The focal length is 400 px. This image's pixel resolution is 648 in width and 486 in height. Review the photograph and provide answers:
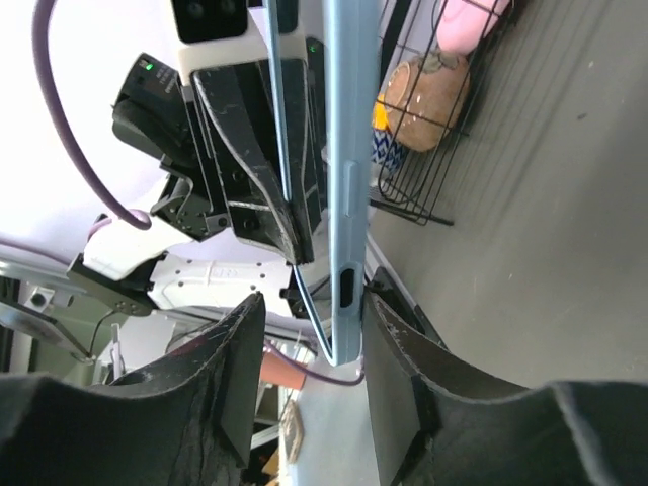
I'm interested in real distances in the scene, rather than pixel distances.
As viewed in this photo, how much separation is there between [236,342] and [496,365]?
0.987 ft

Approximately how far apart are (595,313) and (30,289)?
0.929 m

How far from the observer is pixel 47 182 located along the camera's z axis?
2.428 feet

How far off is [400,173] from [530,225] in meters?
0.339

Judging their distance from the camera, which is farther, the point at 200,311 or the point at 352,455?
the point at 200,311

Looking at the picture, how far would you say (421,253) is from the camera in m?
0.529

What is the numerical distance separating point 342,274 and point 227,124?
0.127 metres

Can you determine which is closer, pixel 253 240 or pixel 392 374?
pixel 392 374

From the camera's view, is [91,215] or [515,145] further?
[91,215]

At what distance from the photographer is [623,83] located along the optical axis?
0.285 metres

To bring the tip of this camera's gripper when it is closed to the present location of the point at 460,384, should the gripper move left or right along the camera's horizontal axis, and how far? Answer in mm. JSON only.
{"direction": "right", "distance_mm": 27}

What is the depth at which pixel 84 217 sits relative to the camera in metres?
0.777

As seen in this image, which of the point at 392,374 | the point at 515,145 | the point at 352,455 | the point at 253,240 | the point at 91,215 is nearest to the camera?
the point at 392,374

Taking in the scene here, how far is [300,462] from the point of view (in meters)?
0.785

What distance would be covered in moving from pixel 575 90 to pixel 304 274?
0.294 metres

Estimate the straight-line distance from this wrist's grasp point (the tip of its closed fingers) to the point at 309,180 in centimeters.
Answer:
7.5

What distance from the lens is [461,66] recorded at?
473mm

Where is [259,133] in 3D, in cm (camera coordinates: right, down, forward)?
(-3.6, -6.3, 22.0)

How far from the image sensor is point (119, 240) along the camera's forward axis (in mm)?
443

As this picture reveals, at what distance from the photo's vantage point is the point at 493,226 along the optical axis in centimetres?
39.1

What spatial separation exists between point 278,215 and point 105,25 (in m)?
0.660

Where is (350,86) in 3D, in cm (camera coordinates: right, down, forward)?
(0.6, -3.7, 9.1)

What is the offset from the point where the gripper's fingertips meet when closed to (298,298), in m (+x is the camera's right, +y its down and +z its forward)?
(-0.028, 0.044, 0.340)

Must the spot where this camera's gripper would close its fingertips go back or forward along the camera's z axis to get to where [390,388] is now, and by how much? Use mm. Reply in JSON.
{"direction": "back", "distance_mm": 58}

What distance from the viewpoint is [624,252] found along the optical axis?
24.9cm

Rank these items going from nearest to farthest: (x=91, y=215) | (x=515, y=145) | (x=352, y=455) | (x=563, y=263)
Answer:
1. (x=563, y=263)
2. (x=515, y=145)
3. (x=352, y=455)
4. (x=91, y=215)

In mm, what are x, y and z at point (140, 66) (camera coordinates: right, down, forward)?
(-130, -127, 278)
